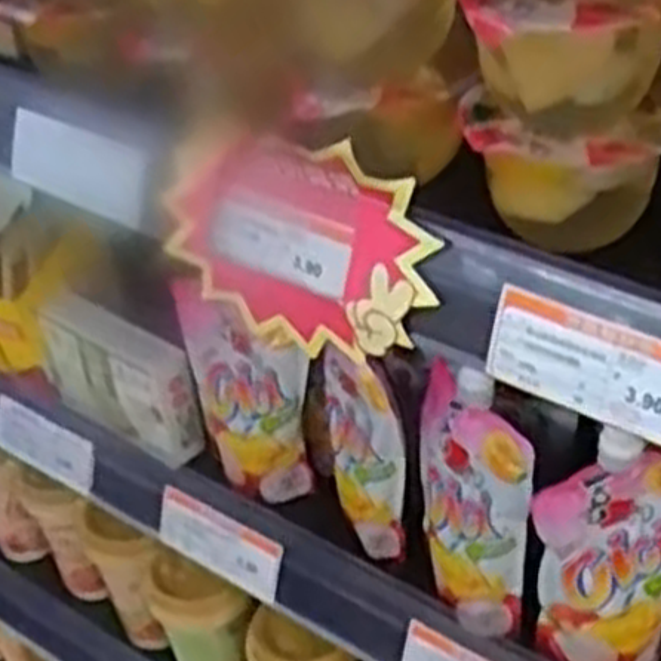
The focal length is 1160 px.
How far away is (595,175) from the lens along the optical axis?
428 millimetres

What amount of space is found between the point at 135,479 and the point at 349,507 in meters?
0.164

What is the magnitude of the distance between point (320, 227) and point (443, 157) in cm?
6.4

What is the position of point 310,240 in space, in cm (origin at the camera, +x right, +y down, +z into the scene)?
(-0.8, -3.9, 50.0)

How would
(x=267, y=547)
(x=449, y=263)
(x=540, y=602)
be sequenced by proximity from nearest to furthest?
(x=449, y=263)
(x=540, y=602)
(x=267, y=547)

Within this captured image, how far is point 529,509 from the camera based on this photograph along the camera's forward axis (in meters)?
0.553

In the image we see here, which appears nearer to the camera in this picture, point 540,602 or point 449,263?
point 449,263

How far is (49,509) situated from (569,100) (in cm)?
64.1

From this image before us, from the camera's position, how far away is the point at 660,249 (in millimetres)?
509

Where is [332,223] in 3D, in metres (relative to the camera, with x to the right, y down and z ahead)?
(0.001, -0.045, 0.490)

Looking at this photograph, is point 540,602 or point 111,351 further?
point 111,351

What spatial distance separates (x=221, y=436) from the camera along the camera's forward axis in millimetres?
697

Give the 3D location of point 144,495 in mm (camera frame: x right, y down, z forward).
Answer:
(-119, 106, 760)

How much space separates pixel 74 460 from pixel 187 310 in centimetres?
17.8

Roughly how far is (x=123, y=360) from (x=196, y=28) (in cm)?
22.3

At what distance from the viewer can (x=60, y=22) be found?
59.1cm

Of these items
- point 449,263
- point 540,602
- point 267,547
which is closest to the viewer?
point 449,263

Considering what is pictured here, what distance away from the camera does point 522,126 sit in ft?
1.456

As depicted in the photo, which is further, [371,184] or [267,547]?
[267,547]

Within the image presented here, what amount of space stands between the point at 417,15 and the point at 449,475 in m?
0.240

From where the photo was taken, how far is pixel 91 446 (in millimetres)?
761

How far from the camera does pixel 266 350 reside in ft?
2.126

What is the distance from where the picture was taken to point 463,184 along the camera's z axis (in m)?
0.521
